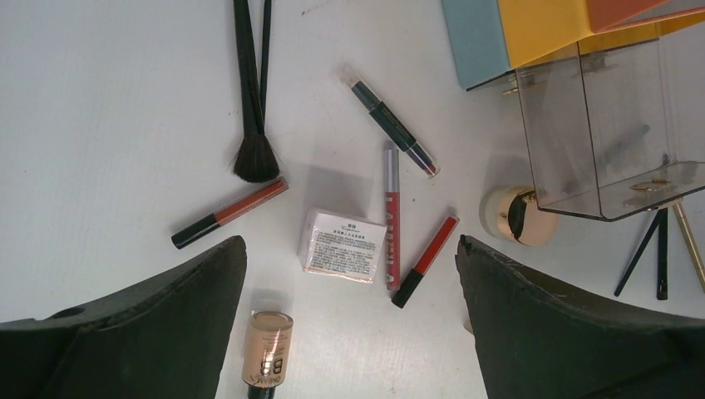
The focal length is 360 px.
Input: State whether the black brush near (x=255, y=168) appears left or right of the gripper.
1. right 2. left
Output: 2
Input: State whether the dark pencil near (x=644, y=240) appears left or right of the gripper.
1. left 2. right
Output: 2
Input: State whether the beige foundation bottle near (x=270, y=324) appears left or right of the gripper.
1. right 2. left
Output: 2
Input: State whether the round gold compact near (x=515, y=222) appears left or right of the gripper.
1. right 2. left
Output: 1
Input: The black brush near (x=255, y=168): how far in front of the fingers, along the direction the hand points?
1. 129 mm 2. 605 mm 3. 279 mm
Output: 1
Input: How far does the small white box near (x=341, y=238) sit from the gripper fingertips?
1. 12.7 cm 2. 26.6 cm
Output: 1
